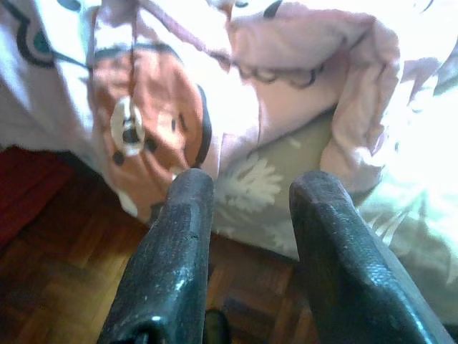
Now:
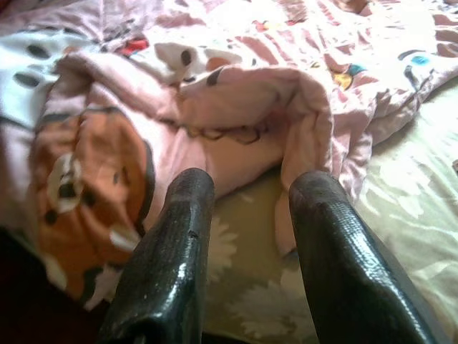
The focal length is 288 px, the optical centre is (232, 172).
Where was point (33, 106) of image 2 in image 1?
[81, 36]
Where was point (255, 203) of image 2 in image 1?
[303, 149]
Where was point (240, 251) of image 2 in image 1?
[282, 192]
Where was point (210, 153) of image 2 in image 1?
[263, 98]
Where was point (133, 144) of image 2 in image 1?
[189, 91]
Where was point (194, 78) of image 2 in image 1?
[248, 3]
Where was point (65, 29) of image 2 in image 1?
out of view
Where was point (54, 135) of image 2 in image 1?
[109, 75]
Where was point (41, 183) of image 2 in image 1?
[105, 125]
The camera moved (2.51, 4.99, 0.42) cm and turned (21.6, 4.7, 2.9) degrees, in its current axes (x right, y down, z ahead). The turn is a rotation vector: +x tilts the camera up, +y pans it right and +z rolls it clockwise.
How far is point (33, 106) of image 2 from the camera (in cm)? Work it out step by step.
Match in image 1: (81, 36)
Lens distortion: small
Without the rotation = (81, 36) rotated by (-21.6, -4.7, -2.9) degrees = (61, 158)
Parallax in y = 158 - 106 = 52 px
Pixels from centre = 158 - 172 = -14 px
Depth = (focal length × move down - pixels from centre × move ahead) / parallax = (288 × 4.99 - (-14) × 0.42) / 52 = (1437.12 - (-5.88)) / 52 = 1443 / 52 = 27.8 cm
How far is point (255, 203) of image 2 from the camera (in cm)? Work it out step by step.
Match in image 1: (303, 149)
Lens distortion: small
Without the rotation = (303, 149) rotated by (-21.6, -4.7, -2.9) degrees = (282, 257)
Parallax in y = 257 - 203 = 54 px
Pixels from centre = 257 - 172 = 85 px
Depth = (focal length × move down - pixels from centre × move ahead) / parallax = (288 × 4.99 - 85 × 0.42) / 54 = (1437.12 - 35.7) / 54 = 1401.42 / 54 = 26.0 cm
